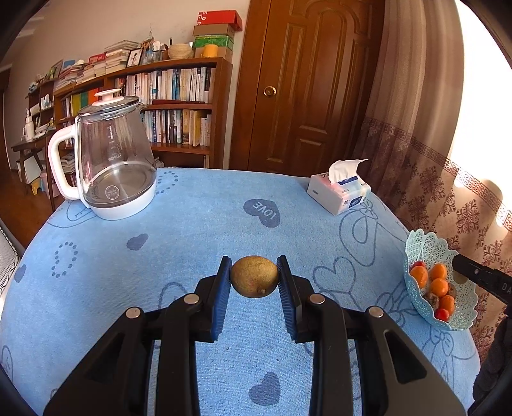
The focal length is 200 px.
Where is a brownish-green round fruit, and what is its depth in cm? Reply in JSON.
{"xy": [254, 280], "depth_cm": 10.3}
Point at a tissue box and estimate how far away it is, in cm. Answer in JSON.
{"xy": [339, 192], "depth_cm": 34.8}
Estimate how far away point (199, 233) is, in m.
0.279
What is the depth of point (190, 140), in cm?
105.8
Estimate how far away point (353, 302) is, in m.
0.212
